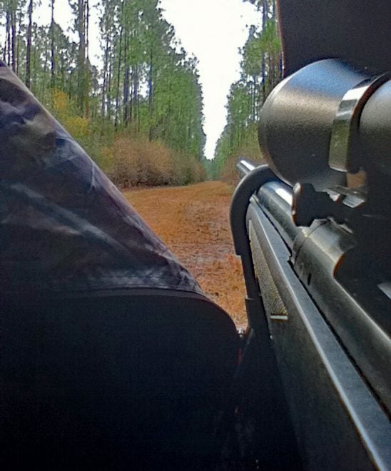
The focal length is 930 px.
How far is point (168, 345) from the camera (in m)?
0.535
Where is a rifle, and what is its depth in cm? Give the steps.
Pixel: (322, 262)
Edges: (313, 62), (333, 467)
Size in the image = √((333 - 313)² + (467 - 62)²) = 405 px
True size ≈ 20.0 cm
Distance = focal length · true size / size in the image = 930 · 20.0 / 405 = 45.9 cm
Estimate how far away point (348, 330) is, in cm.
45.3
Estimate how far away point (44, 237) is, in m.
0.519
